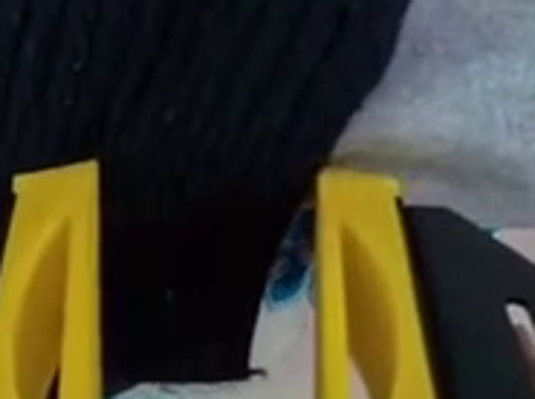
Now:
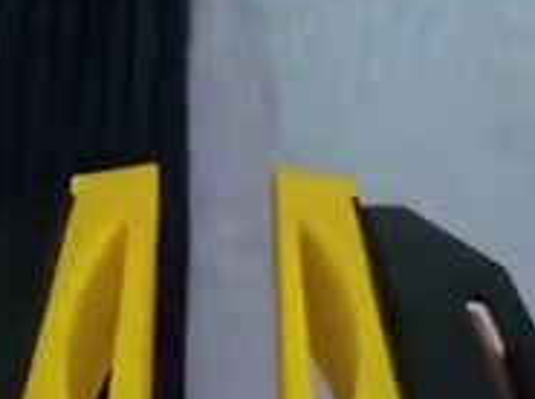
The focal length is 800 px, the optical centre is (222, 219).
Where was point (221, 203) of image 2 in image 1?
out of view
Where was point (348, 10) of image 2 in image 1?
out of view
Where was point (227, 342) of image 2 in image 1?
out of view
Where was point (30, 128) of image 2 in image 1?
out of view
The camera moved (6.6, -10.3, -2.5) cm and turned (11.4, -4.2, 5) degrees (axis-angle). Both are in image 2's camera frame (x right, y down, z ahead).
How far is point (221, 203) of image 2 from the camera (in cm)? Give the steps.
Match in image 1: out of view, so can't triangulate
Depth by eye ≈ 24.1 cm
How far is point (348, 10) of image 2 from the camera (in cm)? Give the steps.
Match in image 1: out of view, so can't triangulate
Depth by eye ≈ 24.9 cm
